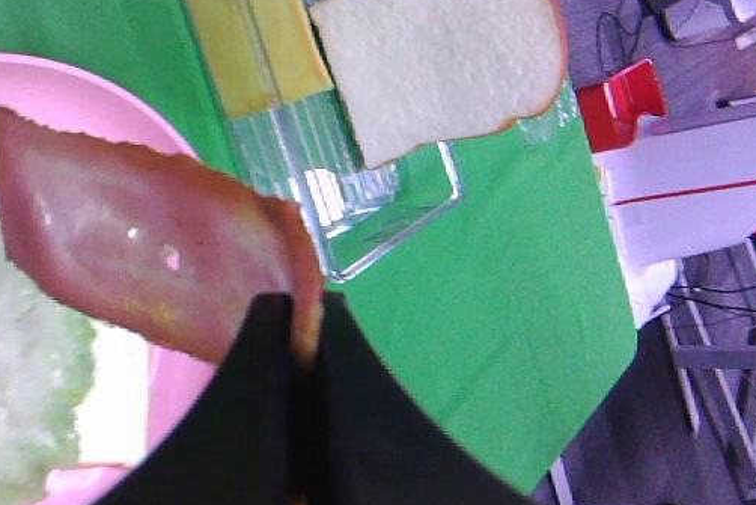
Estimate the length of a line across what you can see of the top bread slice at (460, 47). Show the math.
Actual size ~ 13.1 cm
Edges: (339, 91), (559, 12)
Size in the image = sqrt((559 - 339)**2 + (91 - 12)**2) = 234 px
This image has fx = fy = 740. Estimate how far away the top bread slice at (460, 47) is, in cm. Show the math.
Distance from the camera = focal length * actual size / size in the image = 740 * 13.1 / 234 = 41.4 cm
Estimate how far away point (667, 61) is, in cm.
279.0
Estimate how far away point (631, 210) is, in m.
1.765
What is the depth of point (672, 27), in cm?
273.0
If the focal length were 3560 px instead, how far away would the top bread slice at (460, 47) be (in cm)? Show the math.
Distance from the camera = focal length * actual size / size in the image = 3560 * 13.1 / 234 = 199.3 cm
